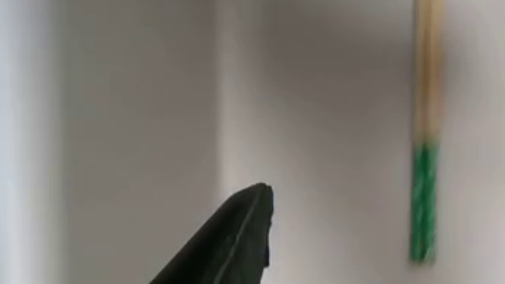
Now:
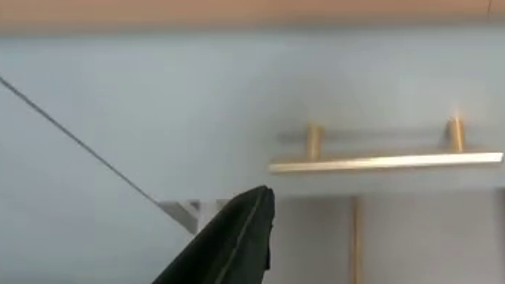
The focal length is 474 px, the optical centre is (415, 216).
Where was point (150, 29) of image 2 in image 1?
out of view
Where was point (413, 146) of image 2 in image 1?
out of view
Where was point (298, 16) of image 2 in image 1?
out of view
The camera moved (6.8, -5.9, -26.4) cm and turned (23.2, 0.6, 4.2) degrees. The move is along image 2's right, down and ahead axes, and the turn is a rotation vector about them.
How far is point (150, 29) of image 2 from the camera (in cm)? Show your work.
In image 1: out of view, so can't triangulate
Depth by eye ≈ 20.4 cm
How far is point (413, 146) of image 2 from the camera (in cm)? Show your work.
In image 1: out of view, so can't triangulate
Depth by eye ≈ 31.2 cm
